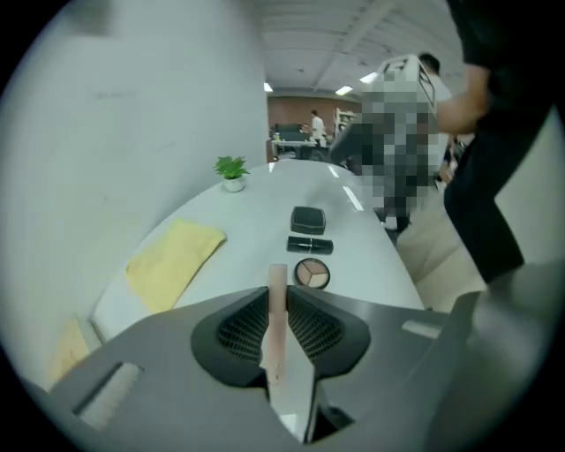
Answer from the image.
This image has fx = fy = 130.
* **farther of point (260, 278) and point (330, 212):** point (330, 212)
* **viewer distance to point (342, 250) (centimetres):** 21.9
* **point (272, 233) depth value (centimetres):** 25.0
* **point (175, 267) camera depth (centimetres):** 17.1
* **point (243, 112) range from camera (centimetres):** 74.2
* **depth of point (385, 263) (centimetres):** 19.4
